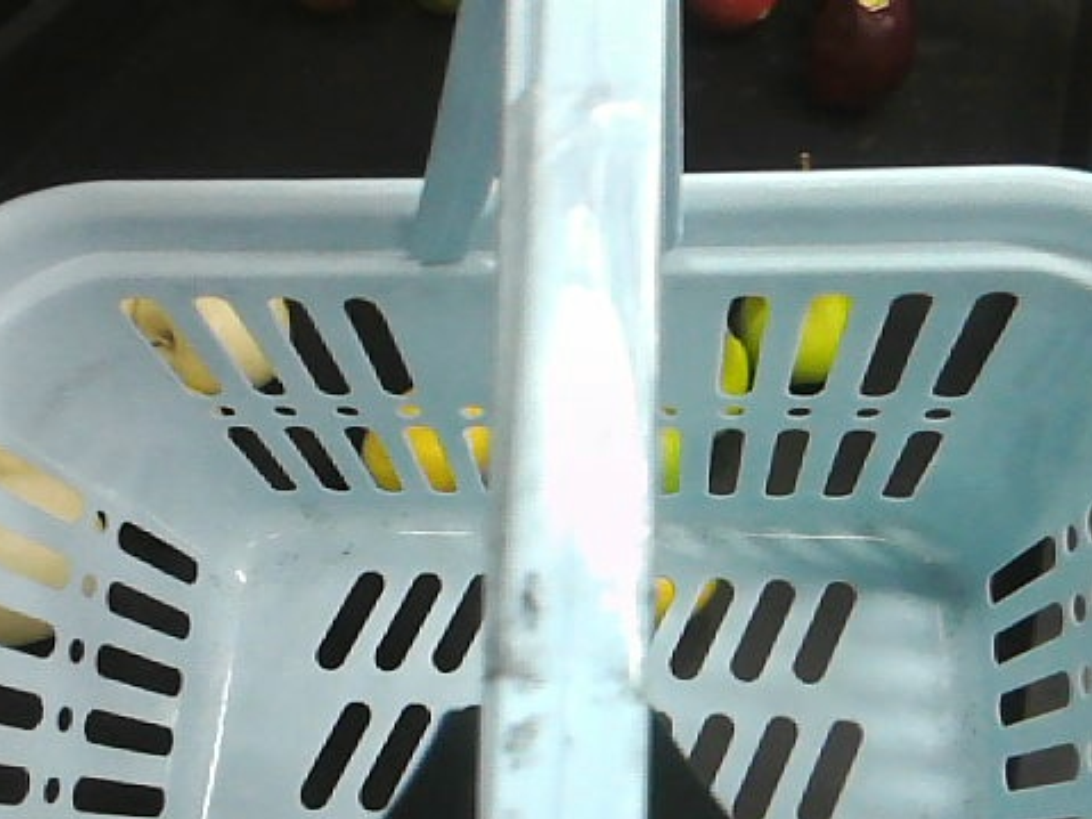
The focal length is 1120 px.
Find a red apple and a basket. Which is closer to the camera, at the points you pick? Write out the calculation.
Red apple: at (872, 58), depth ≈ 83.5 cm
Basket: at (972, 660), depth ≈ 30.9 cm
Comparison: 30.9 < 83.5
Answer: basket
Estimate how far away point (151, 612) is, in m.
0.323
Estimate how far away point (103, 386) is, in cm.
26.3
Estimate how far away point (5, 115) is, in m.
0.755
